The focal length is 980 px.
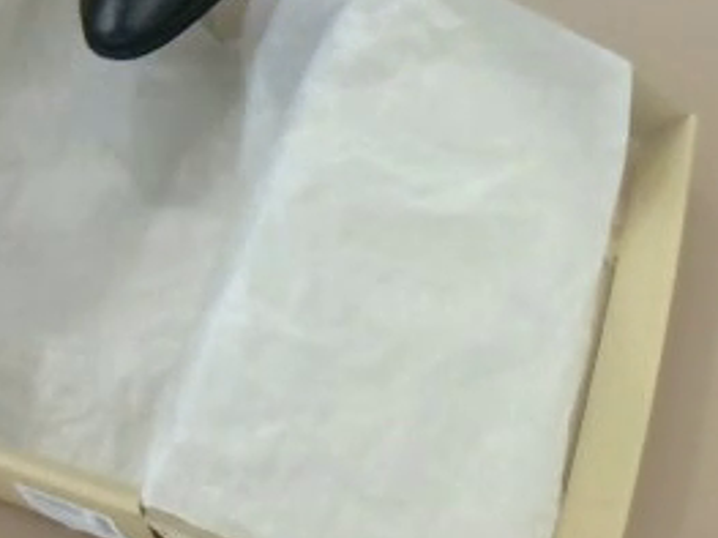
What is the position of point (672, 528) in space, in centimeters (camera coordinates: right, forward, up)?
(16.7, 48.8, -13.2)

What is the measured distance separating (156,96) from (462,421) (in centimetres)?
30.2

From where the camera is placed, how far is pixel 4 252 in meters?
0.555

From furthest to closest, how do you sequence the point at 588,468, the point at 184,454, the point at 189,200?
the point at 189,200 > the point at 588,468 > the point at 184,454

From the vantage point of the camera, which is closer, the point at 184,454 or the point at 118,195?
the point at 184,454

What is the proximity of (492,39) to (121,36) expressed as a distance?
0.609 ft

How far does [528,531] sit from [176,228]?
0.267 metres

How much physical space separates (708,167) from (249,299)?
330 millimetres

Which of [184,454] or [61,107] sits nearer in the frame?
[184,454]

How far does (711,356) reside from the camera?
1.750 ft

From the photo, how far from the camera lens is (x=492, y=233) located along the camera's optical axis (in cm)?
47.0

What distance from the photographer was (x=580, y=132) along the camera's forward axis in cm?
50.0

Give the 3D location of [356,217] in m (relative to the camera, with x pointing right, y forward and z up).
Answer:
(-0.001, 0.440, 0.023)

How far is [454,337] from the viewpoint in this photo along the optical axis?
1.473 feet

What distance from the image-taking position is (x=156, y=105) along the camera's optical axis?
608 mm

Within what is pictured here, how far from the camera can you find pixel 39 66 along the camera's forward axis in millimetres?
567

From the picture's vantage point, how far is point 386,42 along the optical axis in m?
0.461

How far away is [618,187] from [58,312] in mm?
317

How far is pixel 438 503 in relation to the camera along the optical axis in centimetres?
42.4

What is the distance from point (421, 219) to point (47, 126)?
26.0 centimetres

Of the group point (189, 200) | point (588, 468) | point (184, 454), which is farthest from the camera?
point (189, 200)

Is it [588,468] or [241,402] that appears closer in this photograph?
[241,402]

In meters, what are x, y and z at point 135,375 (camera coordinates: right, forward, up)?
(-0.122, 0.525, -0.057)
